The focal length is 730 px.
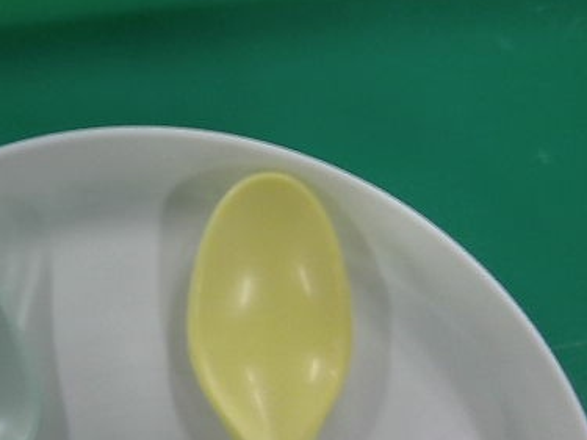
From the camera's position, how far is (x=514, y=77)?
0.561 feet

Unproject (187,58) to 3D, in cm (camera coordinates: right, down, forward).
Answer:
(-2.4, -3.6, 16.3)

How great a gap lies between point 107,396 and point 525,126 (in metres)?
0.110

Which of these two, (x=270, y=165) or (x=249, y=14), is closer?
(x=270, y=165)

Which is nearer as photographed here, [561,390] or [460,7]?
[561,390]

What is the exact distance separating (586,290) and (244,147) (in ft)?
0.278

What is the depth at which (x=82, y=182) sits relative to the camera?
0.483 feet

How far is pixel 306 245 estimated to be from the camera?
150mm

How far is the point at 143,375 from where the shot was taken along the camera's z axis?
153 mm

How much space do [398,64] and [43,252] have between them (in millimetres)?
89

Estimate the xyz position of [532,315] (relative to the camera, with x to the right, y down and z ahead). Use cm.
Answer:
(5.3, 2.1, 16.7)

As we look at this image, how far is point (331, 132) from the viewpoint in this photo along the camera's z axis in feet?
0.543

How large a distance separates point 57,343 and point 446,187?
9.2cm

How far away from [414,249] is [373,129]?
3.3 centimetres

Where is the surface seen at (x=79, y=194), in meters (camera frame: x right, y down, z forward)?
(-0.045, -0.005, 0.149)

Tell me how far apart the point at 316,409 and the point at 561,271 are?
0.065m

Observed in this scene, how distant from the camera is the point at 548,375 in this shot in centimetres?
14.5

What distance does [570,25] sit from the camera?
173 millimetres

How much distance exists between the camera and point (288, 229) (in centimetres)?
15.0

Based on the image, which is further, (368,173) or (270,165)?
(368,173)

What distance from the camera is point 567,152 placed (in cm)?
17.1
